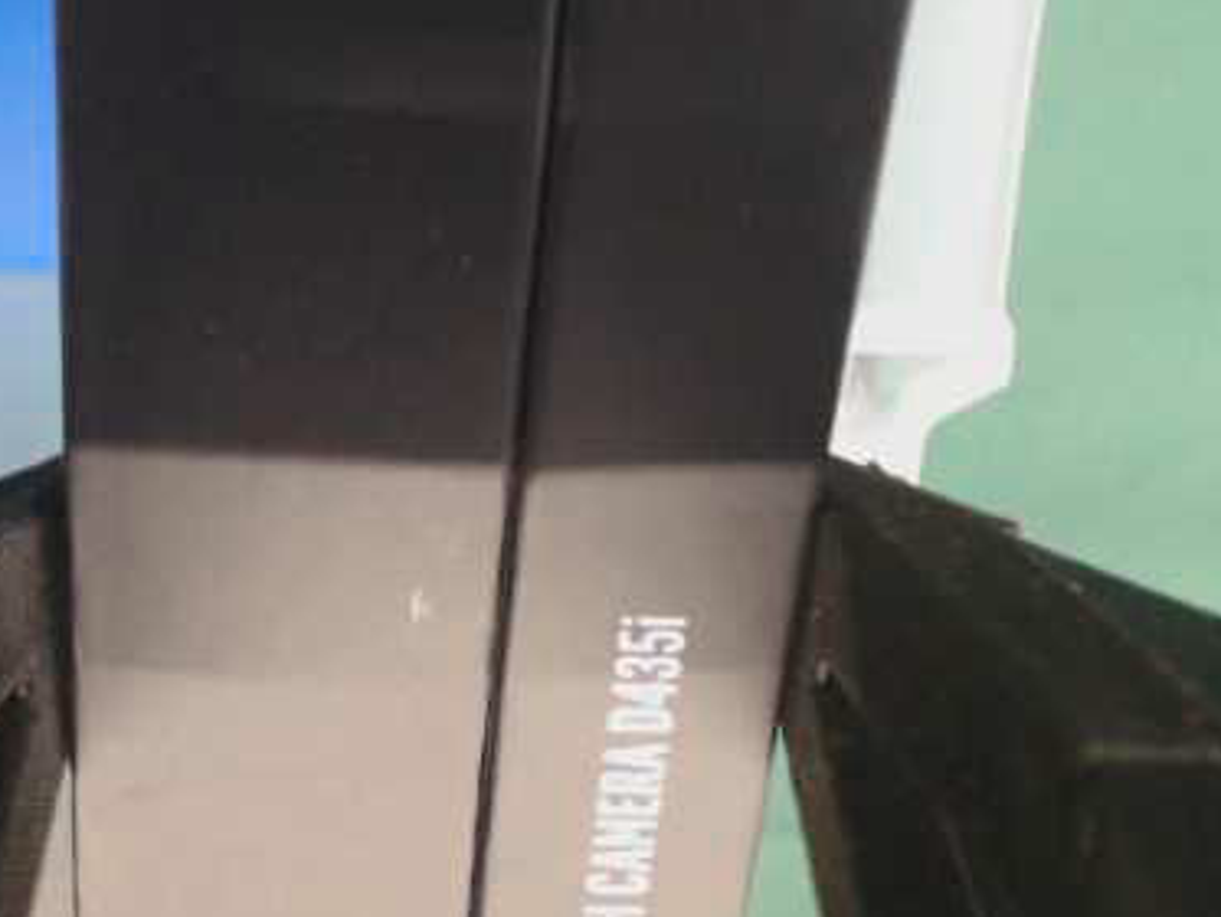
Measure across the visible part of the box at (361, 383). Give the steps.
Actual size ≈ 5.1 cm
Edges: (63, 383), (839, 383)
Size in the image = 839 - 63 = 776 px
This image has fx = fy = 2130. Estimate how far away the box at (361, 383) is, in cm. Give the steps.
Depth = focal length × actual size / size in the image = 2130 × 5.1 / 776 = 14.0 cm
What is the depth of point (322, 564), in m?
0.147
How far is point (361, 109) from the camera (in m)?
0.130
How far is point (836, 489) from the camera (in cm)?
14.2
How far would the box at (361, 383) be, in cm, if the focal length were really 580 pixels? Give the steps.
Depth = focal length × actual size / size in the image = 580 × 5.1 / 776 = 3.8 cm
